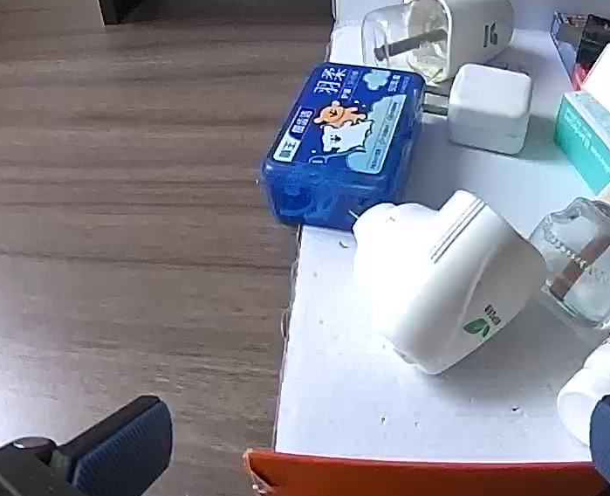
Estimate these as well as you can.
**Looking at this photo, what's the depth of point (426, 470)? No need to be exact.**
The depth is 7 in.

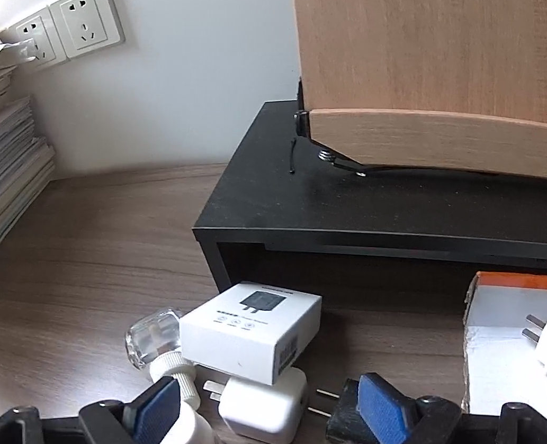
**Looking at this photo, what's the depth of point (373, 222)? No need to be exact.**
The depth is 8 in.

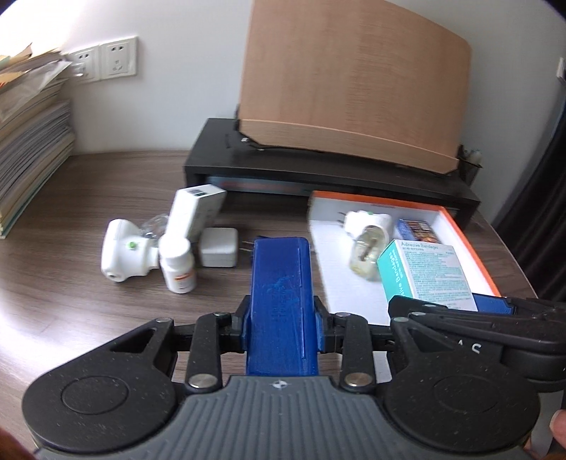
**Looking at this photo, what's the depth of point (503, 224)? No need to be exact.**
The depth is 26 in.

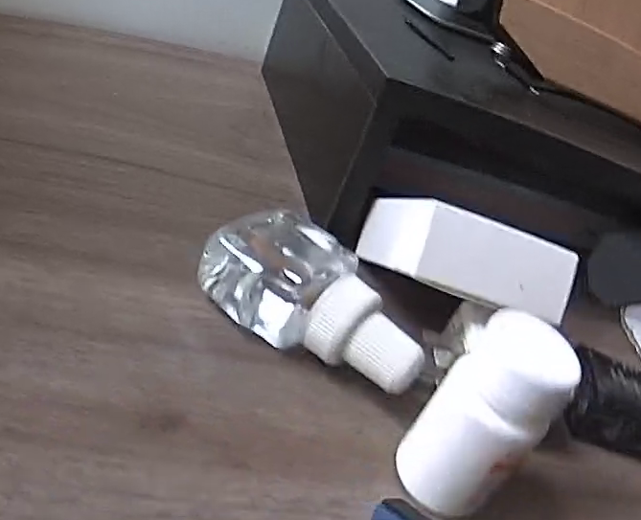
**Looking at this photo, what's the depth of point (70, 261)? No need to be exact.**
The depth is 9 in.

